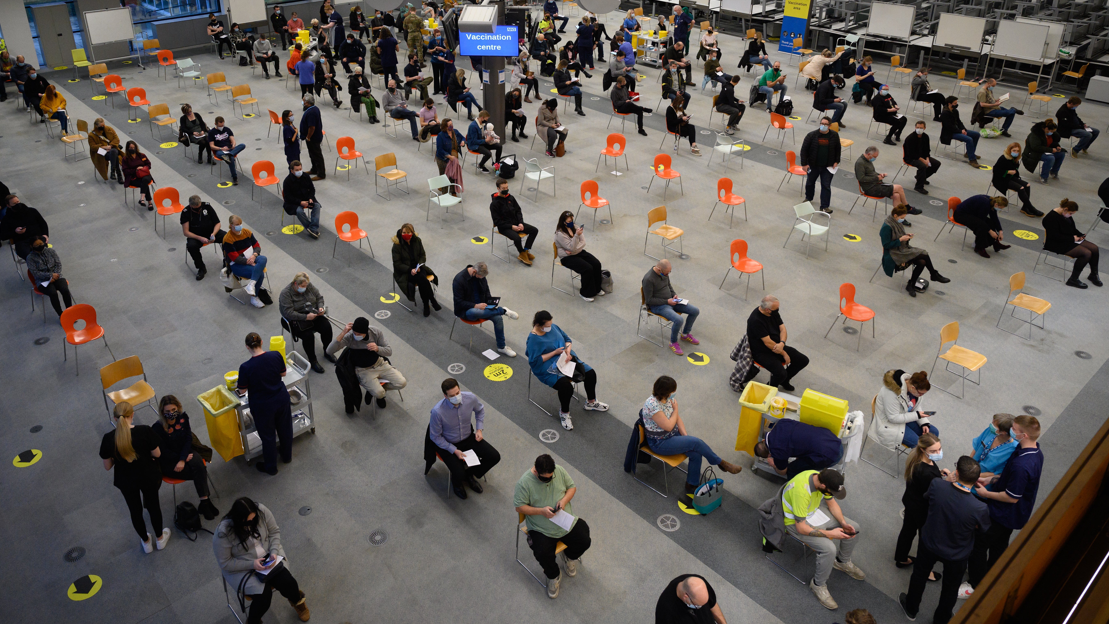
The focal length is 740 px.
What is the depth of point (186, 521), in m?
6.516
